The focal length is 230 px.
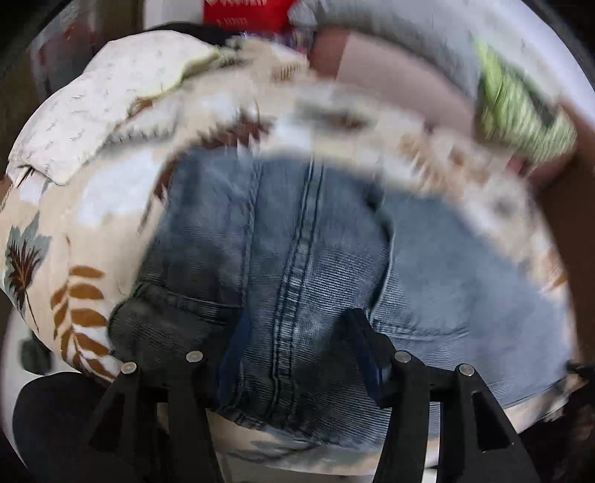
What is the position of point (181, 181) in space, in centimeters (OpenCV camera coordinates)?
(-8.2, -5.2, 14.2)

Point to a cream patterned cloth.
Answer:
(93,108)

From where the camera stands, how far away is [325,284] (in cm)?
11.9

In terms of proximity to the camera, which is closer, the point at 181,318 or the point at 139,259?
the point at 181,318

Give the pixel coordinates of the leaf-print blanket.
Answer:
[63, 237]

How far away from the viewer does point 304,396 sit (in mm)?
96

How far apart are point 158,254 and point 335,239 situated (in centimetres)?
10.7

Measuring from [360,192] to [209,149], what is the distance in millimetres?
146

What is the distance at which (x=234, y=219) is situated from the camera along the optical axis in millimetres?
130

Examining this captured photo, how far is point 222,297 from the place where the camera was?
0.366ft

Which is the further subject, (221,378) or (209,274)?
(209,274)

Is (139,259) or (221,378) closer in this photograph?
(221,378)

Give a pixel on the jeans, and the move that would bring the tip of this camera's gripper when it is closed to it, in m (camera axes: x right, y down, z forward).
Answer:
[298, 237], offset (0.001, -0.044, -0.003)

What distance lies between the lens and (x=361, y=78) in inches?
17.87

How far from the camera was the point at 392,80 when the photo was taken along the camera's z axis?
434mm

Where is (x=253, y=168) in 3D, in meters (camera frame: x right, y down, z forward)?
(-0.029, -0.058, 0.144)

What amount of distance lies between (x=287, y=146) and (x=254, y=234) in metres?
0.152

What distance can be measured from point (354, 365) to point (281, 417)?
0.045 meters

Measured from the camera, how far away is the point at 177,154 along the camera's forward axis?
16.1cm

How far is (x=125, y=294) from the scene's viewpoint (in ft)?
0.390
